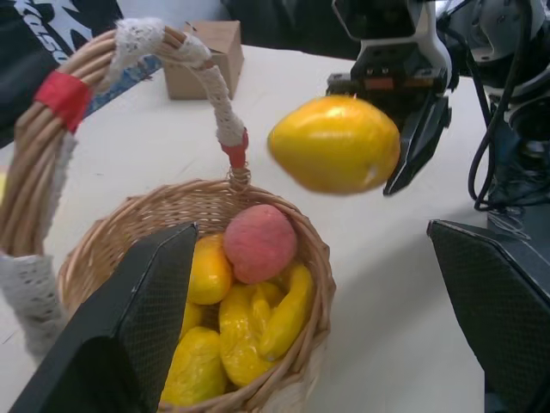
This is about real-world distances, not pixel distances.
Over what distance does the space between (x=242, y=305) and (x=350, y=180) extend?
14.8cm

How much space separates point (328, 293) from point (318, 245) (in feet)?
0.12

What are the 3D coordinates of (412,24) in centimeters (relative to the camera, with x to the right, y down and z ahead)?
(7.8, -10.2, 18.6)

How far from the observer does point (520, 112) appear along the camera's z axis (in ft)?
0.94

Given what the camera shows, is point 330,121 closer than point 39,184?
No

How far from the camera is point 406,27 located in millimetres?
189

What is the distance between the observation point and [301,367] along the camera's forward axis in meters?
0.21

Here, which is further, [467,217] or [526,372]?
[467,217]

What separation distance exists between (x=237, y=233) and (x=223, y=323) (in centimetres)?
6.9

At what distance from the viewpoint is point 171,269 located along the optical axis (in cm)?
7.9

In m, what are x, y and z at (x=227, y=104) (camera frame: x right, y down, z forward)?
(-0.028, -0.065, 0.214)

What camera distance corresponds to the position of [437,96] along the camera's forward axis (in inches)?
7.74

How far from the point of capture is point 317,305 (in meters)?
0.23

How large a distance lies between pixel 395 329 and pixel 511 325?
0.879ft

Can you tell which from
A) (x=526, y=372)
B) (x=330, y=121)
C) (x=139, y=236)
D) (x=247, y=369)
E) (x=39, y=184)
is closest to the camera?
(x=526, y=372)

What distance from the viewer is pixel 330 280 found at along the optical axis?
0.805 ft

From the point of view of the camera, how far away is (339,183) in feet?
0.52

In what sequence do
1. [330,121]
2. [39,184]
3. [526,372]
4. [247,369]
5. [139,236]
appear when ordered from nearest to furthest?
[526,372] → [39,184] → [330,121] → [247,369] → [139,236]

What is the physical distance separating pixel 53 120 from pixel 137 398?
0.09 meters

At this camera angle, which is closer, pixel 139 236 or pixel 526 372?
pixel 526 372

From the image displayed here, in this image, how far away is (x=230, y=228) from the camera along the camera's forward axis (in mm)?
281

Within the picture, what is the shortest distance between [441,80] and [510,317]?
0.17 meters

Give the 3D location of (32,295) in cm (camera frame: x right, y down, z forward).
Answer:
(-8.3, 3.0, 11.6)
